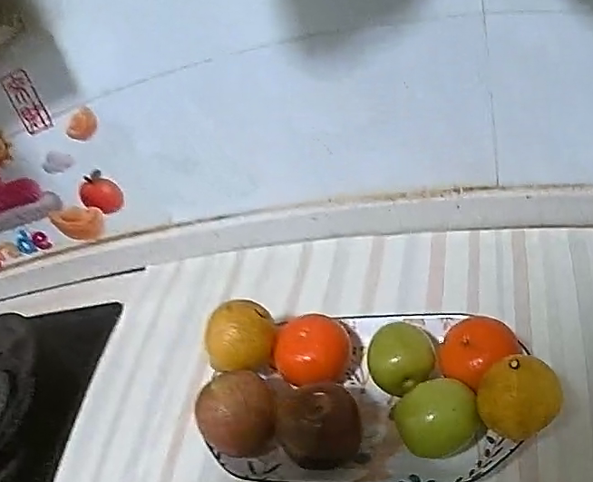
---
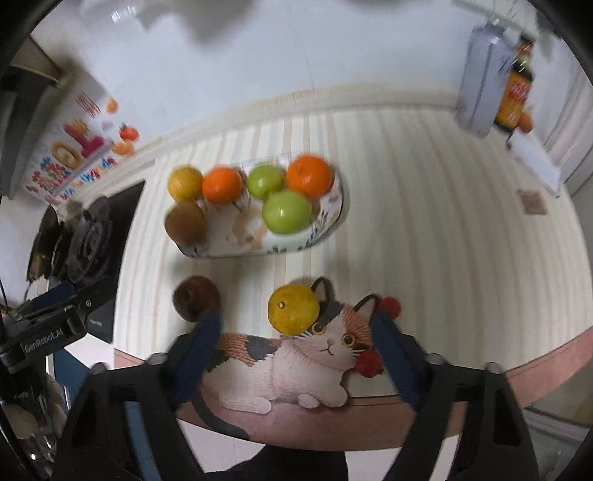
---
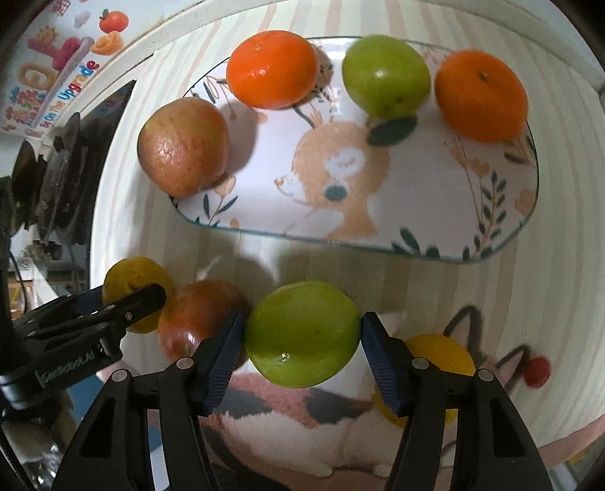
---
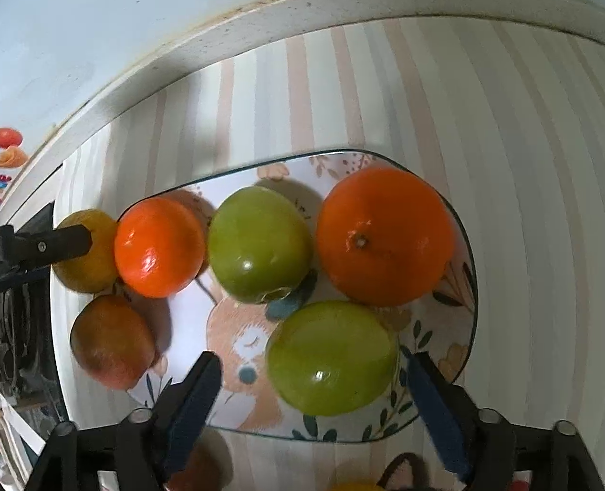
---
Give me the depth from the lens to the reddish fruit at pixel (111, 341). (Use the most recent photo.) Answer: 15.4 cm
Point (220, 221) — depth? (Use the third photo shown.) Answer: 14.5 cm
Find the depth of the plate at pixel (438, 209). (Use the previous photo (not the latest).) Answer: 12.2 cm
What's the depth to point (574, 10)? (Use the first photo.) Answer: 40.2 cm
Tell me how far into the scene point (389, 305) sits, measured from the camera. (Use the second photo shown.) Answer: 23.8 cm
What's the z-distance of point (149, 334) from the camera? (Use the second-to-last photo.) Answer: 19.2 cm
